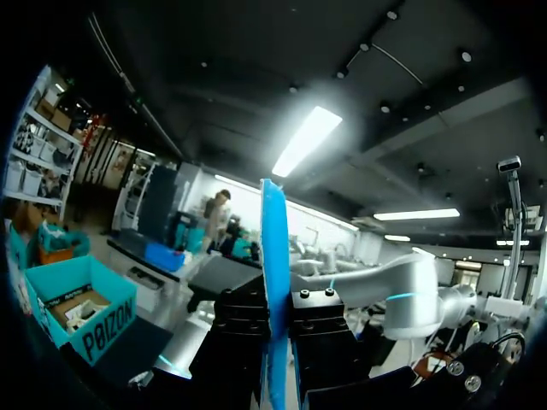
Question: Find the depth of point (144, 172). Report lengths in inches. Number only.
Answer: 139.3

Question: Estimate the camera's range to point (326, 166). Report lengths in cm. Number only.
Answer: 339.6

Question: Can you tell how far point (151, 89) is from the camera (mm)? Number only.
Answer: 2276

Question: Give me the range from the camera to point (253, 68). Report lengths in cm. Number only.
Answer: 190.5

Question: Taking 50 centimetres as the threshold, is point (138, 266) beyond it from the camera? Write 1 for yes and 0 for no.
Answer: 1

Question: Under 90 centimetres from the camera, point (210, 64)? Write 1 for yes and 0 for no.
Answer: 0

